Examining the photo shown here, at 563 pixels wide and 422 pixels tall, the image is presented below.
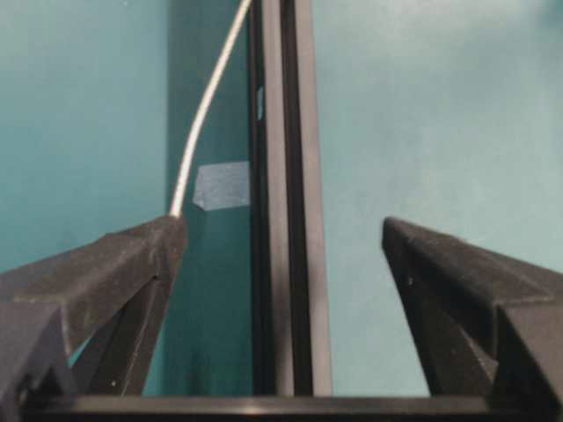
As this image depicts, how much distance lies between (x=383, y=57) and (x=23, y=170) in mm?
162

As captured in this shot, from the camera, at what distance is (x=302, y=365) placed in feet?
0.562

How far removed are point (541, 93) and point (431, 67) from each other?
6.5 centimetres

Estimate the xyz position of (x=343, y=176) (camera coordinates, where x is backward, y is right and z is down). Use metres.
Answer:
(-0.234, 0.030, -0.013)

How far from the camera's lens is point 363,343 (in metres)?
0.217

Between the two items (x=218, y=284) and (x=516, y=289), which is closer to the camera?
(x=516, y=289)

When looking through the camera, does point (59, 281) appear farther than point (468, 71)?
No

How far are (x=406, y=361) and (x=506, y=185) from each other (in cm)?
9.9

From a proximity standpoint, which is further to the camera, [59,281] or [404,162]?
[404,162]

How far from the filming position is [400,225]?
153 millimetres

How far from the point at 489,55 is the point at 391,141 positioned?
0.265 feet

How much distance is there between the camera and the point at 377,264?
8.96 inches

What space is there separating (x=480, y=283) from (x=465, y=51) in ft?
0.656

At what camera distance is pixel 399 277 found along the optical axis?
0.154m

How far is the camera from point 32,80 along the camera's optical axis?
20.2 centimetres

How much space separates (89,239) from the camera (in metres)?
0.194

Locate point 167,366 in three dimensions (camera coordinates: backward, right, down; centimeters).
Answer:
(-19.0, -3.5, 5.4)

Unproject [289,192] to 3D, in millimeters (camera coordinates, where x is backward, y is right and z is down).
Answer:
(-187, 6, -5)

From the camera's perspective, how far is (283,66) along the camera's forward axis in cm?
19.8

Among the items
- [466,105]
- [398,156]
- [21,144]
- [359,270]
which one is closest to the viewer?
[21,144]

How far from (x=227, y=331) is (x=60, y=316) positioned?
0.115 m

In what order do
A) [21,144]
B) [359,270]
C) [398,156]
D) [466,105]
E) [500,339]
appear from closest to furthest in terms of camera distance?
[500,339] → [21,144] → [359,270] → [398,156] → [466,105]

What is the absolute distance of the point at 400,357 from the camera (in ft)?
0.723
